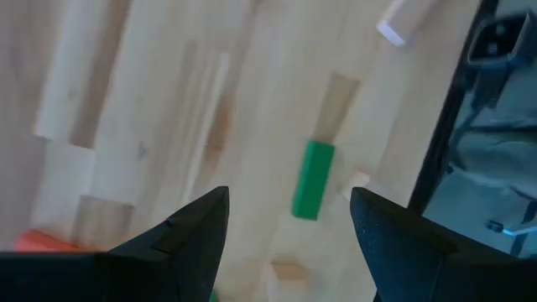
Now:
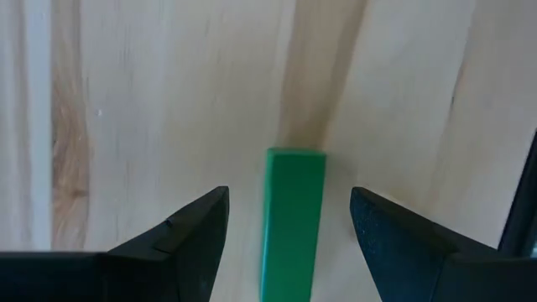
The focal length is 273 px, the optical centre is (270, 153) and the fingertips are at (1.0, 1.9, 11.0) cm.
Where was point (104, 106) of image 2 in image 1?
[241, 104]
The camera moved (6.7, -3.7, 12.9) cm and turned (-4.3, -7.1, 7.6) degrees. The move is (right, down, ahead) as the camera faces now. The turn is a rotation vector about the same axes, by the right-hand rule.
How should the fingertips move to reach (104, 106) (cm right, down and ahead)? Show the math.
Match in image 1: (241, 104)
Lens distortion: small
With the camera's turn undone = (241, 104) rotated by (4.3, 7.1, -7.6) degrees = (267, 85)
Shift in x = 267 - 104 = 163 px
Pixels from centre = 267 - 270 = -3 px
Depth = (focal length × move right - pixels from centre × move ahead) / shift = (273 × 6.7 - (-3) × 12.9) / 163 = (1829.1 - (-38.7)) / 163 = 1867.8 / 163 = 11.5 cm
Right of the camera = (x - centre x) × depth / focal length = (104 - 270) × 11.5 / 273 = -7.0 cm
Down from the camera = (y - centre y) × depth / focal length = (106 - 153) × 11.5 / 273 = -2.0 cm
Offset = (right, down, depth) - fingertips = (-7.0, -2.0, 11.5) - (1.0, 1.9, 11.0) = (-8.0, -3.9, 0.5) cm
Is that point where the fingertips would close? no
